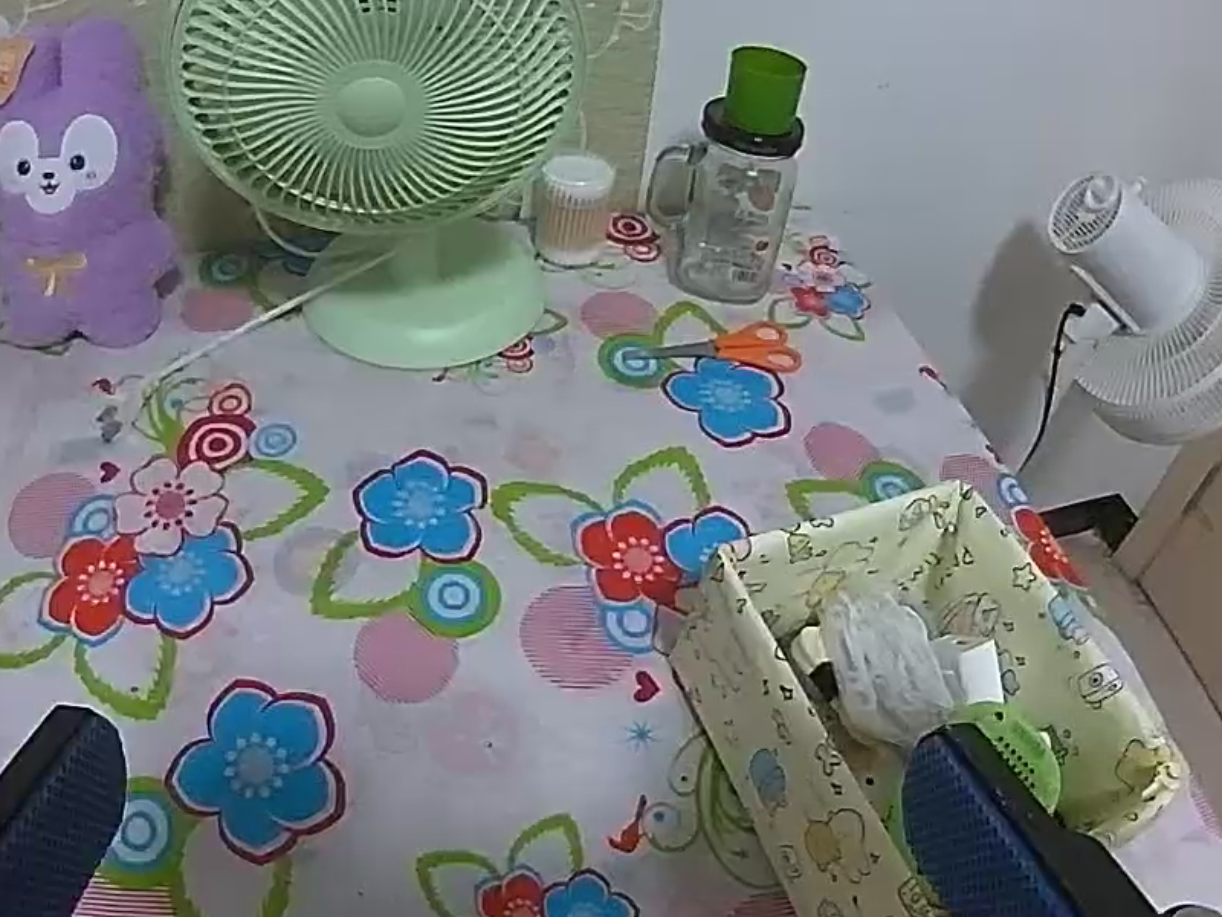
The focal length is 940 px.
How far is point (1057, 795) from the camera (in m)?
0.37
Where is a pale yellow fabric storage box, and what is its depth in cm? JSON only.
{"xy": [767, 772], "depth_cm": 37.3}
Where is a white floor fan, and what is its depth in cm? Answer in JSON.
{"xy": [1179, 314], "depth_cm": 73.9}
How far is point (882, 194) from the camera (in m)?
0.84
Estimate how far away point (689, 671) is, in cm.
44.3
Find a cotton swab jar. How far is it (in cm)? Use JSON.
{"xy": [576, 214], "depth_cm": 68.5}
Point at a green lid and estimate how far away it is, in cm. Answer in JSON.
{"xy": [766, 93], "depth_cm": 58.0}
